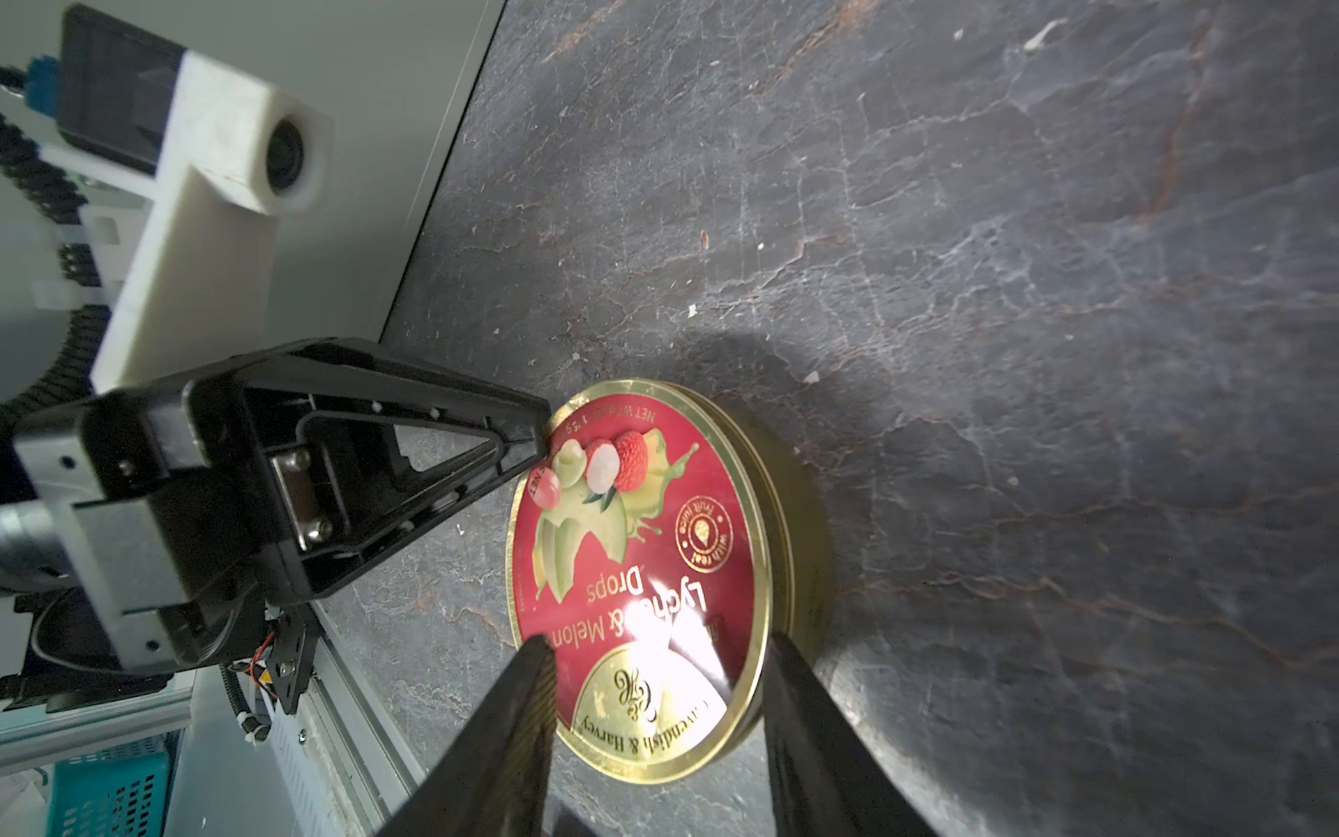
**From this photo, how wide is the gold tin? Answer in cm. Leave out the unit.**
9.9

